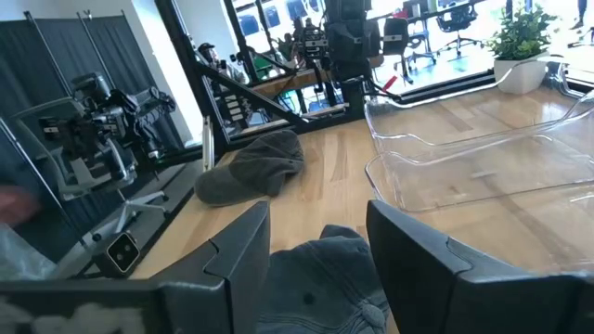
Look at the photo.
How much does the wrist need to advance for the fingertips to be even with the blue-grey hat at (x=325, y=278)? Tell me briefly. -> Around 10.9 centimeters forward.
In the gripper's camera frame: up or down to point at the blue-grey hat at (x=325, y=278)? Tell me briefly. -> The answer is down.
